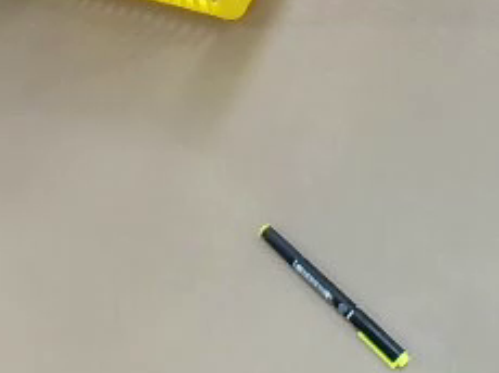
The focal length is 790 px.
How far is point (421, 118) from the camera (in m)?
0.572
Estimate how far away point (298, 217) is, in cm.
54.6
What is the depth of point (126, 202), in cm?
56.1
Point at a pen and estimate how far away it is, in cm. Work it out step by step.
Pixel: (367, 328)
Opposite edges: (260, 229), (404, 364)
Size in the image = √((404 - 260)² + (364 - 229)²) = 197 px
Actual size ≈ 13.4 cm
Distance from the camera = focal length × actual size / size in the image = 790 × 13.4 / 197 = 53.7 cm
